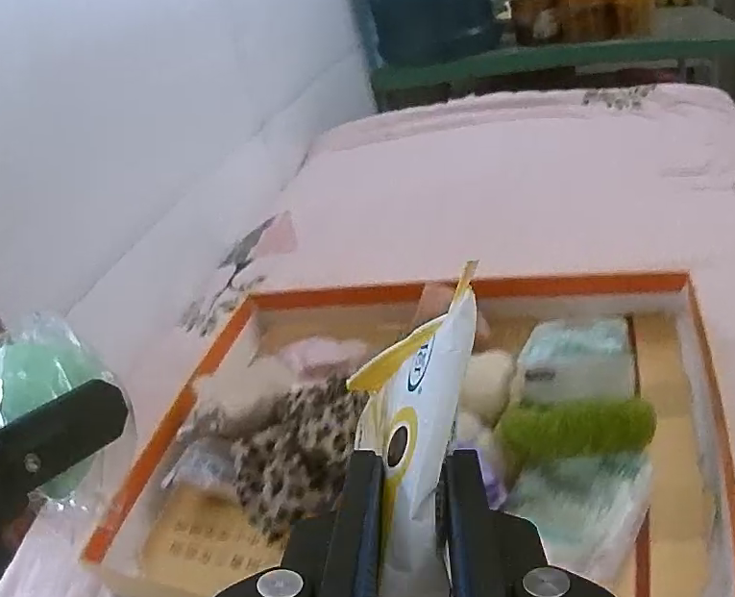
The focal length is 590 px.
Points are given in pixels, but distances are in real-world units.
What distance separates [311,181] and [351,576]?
2.086 ft

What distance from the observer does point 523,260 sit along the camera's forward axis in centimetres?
43.1

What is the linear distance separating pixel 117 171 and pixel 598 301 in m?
0.40

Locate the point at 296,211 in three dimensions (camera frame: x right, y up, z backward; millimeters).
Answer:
(-75, 91, -616)

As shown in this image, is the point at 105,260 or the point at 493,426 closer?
the point at 493,426

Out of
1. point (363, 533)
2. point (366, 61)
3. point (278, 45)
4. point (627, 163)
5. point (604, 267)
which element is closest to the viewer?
point (363, 533)

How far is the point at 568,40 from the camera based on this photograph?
3.414 feet

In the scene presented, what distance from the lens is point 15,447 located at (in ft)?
0.42

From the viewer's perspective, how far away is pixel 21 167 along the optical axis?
1.212ft

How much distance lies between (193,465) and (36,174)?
0.828 feet

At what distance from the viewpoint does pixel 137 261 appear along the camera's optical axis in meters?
0.49

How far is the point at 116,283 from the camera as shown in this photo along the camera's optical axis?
18.22 inches

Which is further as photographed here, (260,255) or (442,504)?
(260,255)

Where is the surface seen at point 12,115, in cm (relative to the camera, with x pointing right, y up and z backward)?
(-25.9, 13.2, -35.9)

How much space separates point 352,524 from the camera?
0.09 metres

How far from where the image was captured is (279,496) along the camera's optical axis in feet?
0.78

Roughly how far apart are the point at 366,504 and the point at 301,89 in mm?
815

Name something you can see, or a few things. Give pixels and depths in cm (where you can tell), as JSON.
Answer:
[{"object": "orange-rimmed tray", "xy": [681, 289], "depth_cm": 31.7}, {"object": "yellow packet", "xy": [420, 416]}]
